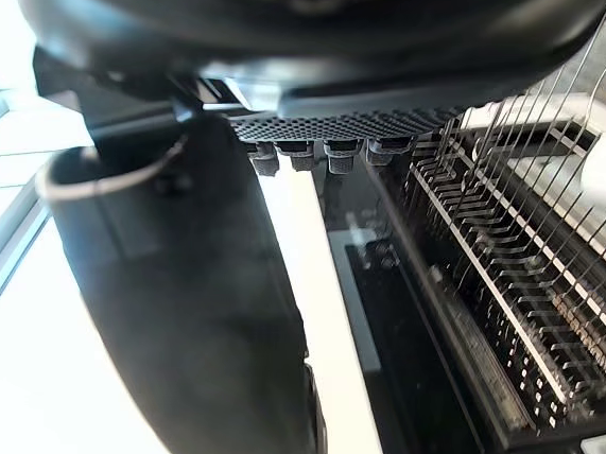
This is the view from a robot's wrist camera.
What is the depth value of point (204, 414), in centimetres? Return JSON. Answer: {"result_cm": 6.3}
What is the depth value of point (183, 413), in centimetres? Return JSON. Answer: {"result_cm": 6.3}
What is the depth value of point (319, 219), in centimetres? Return JSON. Answer: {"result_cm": 41.1}
What is the depth value of point (451, 46), in centimetres? Return JSON. Answer: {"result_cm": 4.6}
What is the depth value of point (295, 341), in centimetres? Return JSON. Answer: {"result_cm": 7.1}
What is the depth value of point (292, 110), in centimetres? Return JSON. Answer: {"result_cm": 6.1}
